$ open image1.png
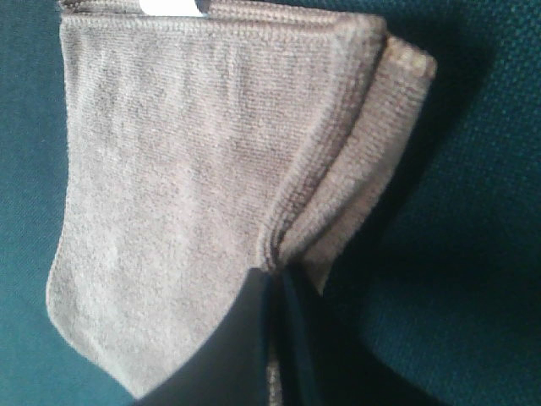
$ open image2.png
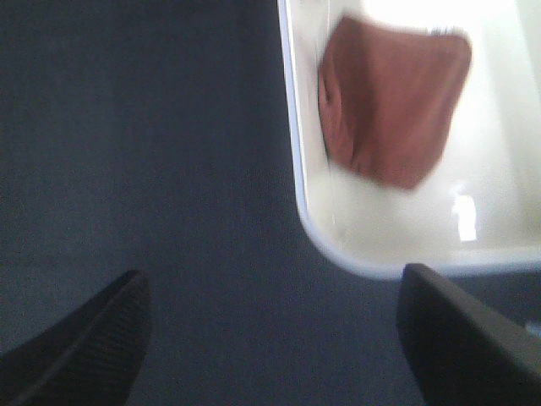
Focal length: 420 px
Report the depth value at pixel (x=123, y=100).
about 509 millimetres

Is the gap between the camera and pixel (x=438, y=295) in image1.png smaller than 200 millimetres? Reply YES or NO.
YES

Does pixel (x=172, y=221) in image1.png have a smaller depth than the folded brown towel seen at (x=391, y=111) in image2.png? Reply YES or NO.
YES

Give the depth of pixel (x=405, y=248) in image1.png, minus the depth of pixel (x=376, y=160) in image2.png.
-312 millimetres

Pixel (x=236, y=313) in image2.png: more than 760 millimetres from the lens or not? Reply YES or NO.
NO

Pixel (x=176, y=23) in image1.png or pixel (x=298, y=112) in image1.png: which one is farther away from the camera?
pixel (x=176, y=23) in image1.png

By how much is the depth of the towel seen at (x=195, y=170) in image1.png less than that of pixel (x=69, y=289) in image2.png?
320 millimetres

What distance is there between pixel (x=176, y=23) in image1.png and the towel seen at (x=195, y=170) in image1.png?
about 52 millimetres

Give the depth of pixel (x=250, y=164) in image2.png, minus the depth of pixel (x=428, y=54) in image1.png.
356 millimetres

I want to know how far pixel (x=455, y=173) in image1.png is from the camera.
about 110 millimetres

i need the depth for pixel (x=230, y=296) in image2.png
about 444 millimetres

